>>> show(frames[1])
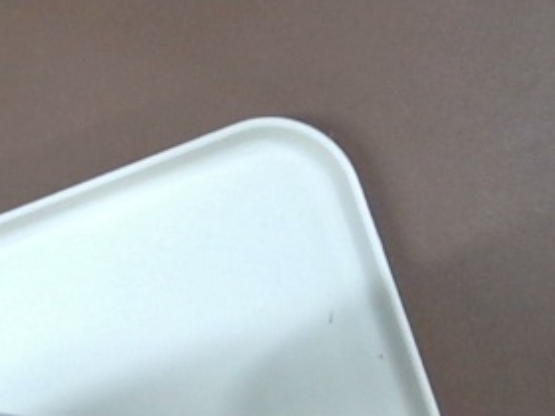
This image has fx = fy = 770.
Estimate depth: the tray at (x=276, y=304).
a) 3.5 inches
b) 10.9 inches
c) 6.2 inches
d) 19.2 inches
b) 10.9 inches

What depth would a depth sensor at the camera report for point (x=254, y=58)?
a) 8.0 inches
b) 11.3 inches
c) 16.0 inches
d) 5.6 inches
b) 11.3 inches

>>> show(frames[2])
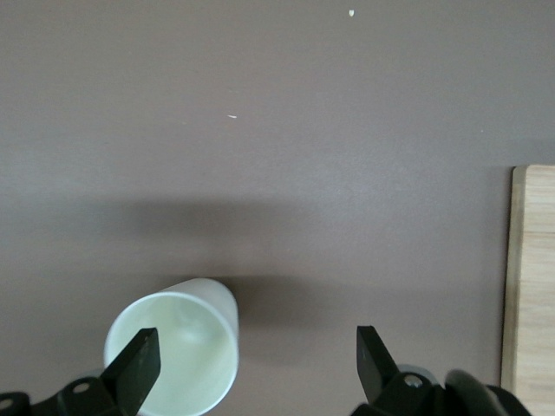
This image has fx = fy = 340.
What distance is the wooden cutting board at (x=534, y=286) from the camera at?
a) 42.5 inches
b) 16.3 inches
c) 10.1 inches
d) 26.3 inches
c) 10.1 inches

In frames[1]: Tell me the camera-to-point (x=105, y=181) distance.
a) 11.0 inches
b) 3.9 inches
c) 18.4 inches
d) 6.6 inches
a) 11.0 inches

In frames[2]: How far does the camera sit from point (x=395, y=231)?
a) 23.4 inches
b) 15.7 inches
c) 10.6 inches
c) 10.6 inches

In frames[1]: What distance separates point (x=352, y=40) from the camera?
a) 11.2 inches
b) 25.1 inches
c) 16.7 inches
a) 11.2 inches

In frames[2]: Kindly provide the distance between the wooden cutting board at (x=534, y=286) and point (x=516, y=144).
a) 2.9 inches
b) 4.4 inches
b) 4.4 inches

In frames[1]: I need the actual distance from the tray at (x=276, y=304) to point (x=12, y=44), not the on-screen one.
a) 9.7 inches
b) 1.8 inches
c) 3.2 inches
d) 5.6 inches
d) 5.6 inches

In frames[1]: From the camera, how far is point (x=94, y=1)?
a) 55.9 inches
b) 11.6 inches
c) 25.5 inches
b) 11.6 inches

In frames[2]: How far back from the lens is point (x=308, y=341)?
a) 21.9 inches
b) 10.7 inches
b) 10.7 inches

